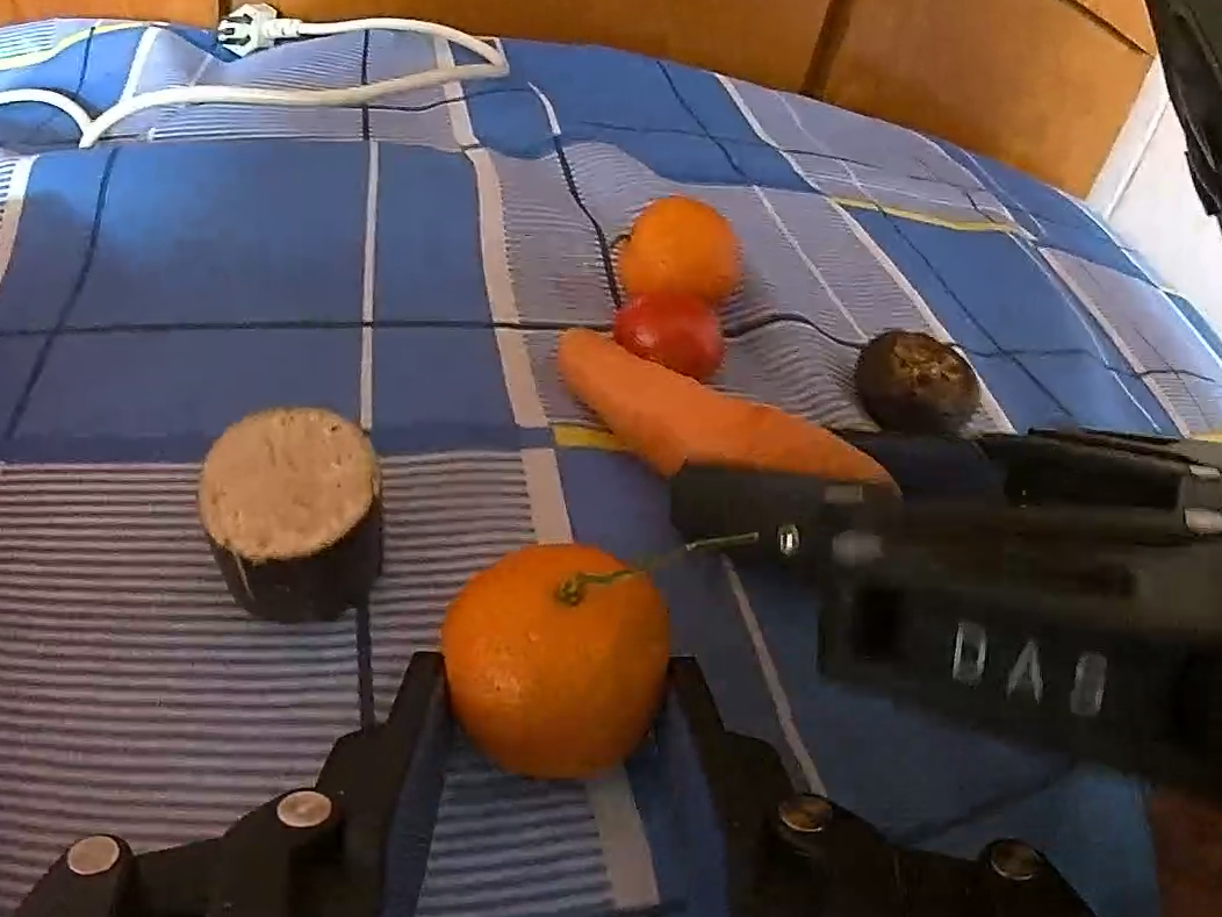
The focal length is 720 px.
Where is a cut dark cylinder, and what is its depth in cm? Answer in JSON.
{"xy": [289, 498], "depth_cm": 11.8}
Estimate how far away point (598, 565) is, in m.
0.114
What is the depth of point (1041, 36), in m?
0.398
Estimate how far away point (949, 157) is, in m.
0.403
